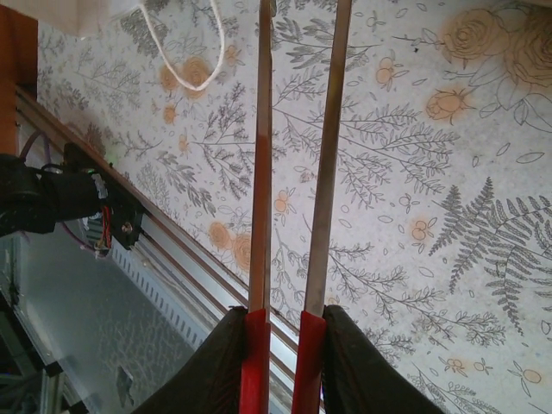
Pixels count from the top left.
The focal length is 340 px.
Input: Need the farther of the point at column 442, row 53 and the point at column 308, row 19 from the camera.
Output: point at column 308, row 19
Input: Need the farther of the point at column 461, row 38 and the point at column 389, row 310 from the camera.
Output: point at column 389, row 310
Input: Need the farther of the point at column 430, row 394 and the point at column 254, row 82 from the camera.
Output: point at column 254, row 82
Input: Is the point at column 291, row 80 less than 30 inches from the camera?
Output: yes
